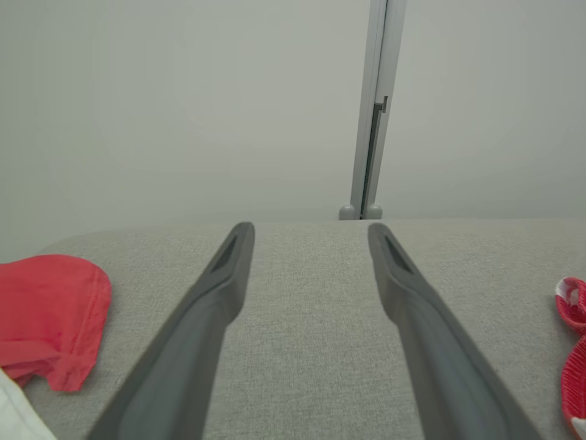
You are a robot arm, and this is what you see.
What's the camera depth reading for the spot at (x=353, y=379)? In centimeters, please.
21.7 cm
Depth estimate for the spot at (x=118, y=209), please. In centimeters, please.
77.2 cm
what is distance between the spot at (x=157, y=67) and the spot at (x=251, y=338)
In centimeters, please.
58.8 cm
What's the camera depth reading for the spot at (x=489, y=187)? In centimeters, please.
72.3 cm
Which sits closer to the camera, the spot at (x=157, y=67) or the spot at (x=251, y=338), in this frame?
The spot at (x=251, y=338)
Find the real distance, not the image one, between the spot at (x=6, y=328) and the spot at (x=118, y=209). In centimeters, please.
58.7 cm
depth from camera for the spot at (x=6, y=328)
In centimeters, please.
23.6 cm
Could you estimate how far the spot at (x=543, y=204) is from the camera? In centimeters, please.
73.8 cm
